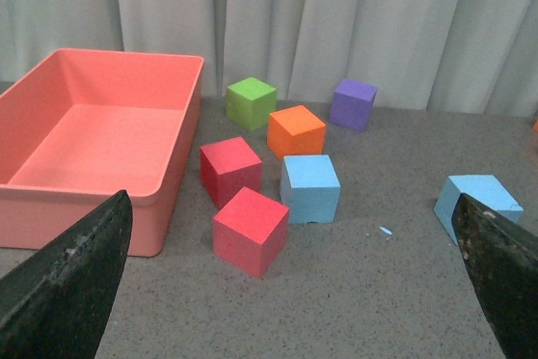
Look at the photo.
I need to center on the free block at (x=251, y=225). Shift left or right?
left
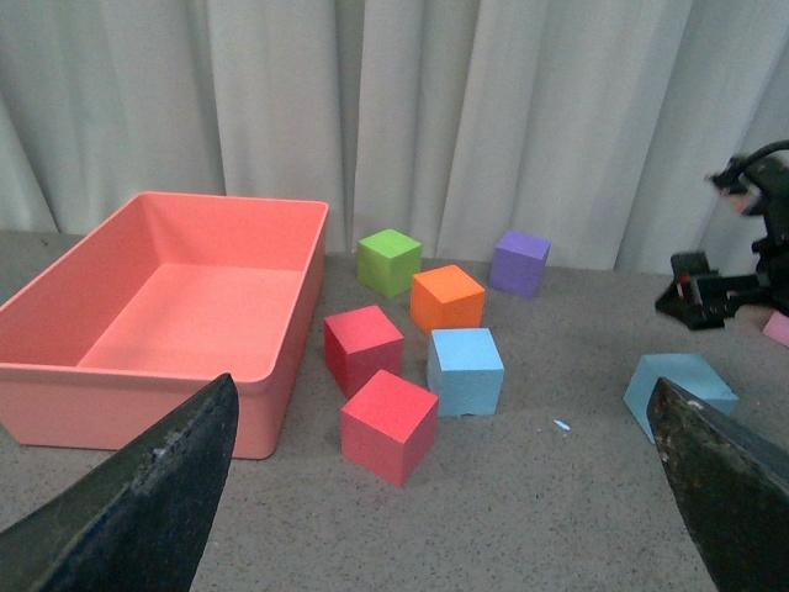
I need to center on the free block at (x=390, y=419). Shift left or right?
left
